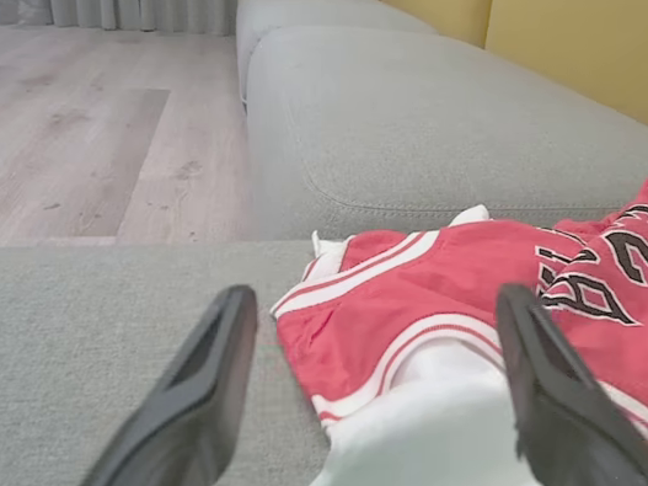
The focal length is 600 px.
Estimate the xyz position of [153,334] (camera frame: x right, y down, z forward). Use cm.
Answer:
(-7.9, 4.3, 28.7)

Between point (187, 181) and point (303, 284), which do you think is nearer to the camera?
point (303, 284)

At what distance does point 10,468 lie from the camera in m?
0.214

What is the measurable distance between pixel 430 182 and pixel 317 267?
29.5 cm

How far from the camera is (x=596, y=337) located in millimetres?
270

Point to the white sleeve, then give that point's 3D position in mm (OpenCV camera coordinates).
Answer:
(424, 468), at (30, 67, 175)

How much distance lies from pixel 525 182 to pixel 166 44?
9.235 ft

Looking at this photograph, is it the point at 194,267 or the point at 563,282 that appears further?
the point at 194,267

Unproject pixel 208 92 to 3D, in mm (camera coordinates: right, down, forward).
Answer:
(-419, -551, 2264)

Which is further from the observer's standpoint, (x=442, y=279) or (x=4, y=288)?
(x=4, y=288)

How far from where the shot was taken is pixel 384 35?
135.3 cm

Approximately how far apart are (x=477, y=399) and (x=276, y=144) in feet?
2.096

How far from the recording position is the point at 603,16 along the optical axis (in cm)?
105.7

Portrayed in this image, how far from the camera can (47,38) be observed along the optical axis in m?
3.009

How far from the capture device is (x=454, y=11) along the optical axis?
68.26 inches

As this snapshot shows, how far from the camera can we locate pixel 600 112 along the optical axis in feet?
2.840

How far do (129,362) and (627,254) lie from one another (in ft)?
0.905

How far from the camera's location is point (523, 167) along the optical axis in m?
0.617
